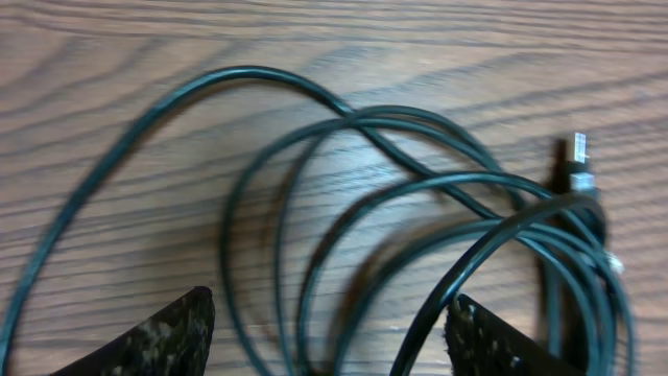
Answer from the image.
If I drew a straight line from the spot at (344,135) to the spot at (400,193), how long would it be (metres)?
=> 0.035
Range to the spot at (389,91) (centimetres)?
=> 15.0
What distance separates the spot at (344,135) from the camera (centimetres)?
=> 14.8
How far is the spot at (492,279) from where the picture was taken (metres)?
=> 0.152
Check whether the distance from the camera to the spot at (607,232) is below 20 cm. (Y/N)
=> Y
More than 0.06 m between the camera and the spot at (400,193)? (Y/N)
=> Y
